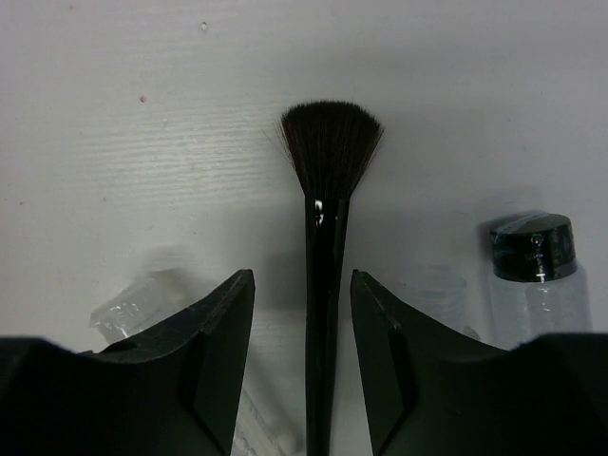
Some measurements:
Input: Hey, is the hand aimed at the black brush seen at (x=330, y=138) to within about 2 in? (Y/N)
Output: Y
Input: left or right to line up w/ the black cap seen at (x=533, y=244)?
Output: right
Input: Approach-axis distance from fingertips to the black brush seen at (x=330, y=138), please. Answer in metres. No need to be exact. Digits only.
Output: 0.05
